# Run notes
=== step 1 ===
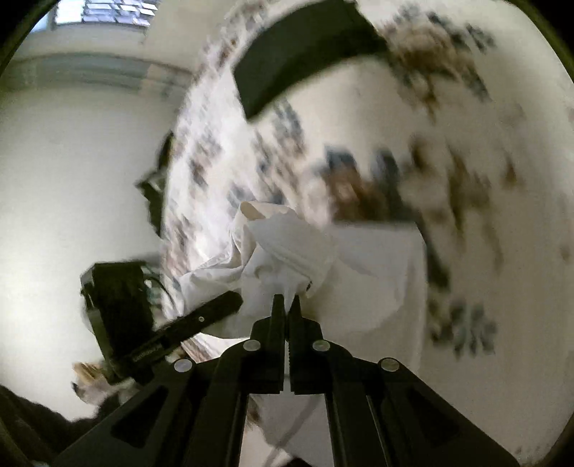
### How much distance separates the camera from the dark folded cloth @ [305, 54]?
about 23.4 centimeters

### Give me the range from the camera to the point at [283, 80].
about 29.0 centimeters

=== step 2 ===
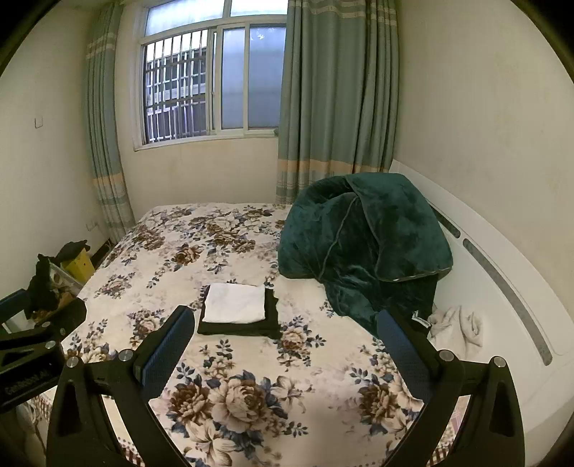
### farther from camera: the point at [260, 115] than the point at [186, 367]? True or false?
true

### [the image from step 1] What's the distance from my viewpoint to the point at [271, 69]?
about 28.7 centimeters

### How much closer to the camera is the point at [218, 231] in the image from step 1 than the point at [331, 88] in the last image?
77.6 centimeters

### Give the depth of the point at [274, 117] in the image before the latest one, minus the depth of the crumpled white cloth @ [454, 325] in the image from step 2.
-22.8 centimeters

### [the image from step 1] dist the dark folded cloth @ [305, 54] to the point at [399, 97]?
about 15.8 centimeters

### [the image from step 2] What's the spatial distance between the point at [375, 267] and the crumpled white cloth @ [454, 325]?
about 41.9 centimeters

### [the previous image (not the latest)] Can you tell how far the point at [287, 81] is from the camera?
about 29.2 centimeters

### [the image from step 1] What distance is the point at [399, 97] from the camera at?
about 18.4 centimeters

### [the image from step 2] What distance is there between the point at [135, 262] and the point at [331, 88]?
about 165.6 centimeters

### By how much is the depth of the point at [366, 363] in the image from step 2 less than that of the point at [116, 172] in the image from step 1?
83.8 centimeters

